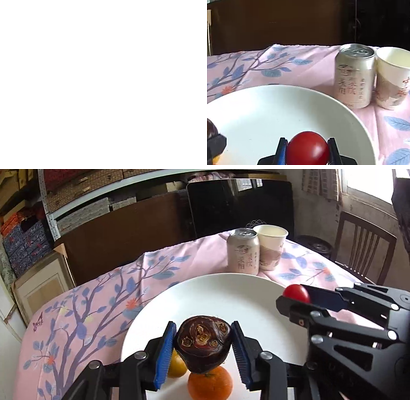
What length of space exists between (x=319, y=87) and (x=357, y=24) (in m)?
0.696

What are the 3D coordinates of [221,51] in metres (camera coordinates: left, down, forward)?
(0.546, -0.203, 1.042)

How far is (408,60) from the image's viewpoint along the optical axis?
25.3 cm

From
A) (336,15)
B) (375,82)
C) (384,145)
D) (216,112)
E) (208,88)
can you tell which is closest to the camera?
(384,145)

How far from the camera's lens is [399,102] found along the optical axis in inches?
10.21

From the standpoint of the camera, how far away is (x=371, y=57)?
0.240 meters

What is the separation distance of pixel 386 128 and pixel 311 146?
0.171 meters

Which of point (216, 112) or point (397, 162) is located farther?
point (216, 112)

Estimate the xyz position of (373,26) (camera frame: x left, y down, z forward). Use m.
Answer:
(-0.344, -0.304, 0.893)

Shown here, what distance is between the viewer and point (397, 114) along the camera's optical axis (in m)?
0.255

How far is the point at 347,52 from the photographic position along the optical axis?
25.2cm

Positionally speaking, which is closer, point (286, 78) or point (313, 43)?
point (286, 78)

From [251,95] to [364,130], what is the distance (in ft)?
0.574

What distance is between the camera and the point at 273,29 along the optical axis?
3.272ft

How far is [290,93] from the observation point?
27.2 centimetres

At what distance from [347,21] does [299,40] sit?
295 mm

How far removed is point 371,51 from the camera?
252 mm

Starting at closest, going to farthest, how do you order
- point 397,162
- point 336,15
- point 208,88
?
point 397,162
point 208,88
point 336,15

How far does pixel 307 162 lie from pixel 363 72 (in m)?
0.172

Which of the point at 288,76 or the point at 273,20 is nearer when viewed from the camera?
the point at 288,76

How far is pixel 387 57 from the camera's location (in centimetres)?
26.7

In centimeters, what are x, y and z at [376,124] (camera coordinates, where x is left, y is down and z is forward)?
(-9.9, 5.9, 24.5)

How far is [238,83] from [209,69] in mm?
126
